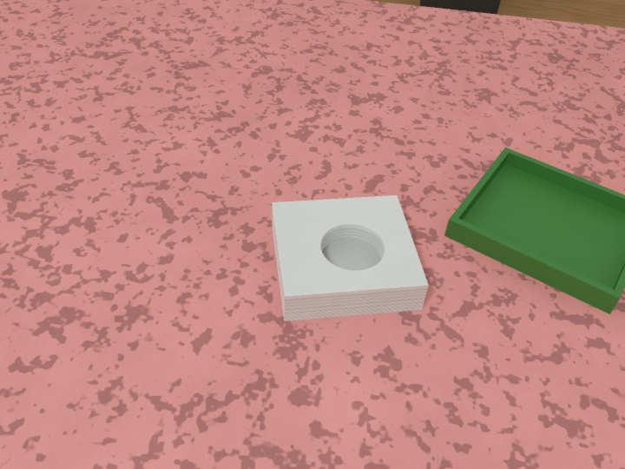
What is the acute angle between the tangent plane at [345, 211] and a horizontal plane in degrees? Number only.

0

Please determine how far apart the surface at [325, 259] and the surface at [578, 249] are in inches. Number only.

6.2

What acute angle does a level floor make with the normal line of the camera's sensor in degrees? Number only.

45

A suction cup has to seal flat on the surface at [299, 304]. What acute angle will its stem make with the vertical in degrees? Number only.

90

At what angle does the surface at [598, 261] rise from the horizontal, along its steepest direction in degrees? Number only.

0

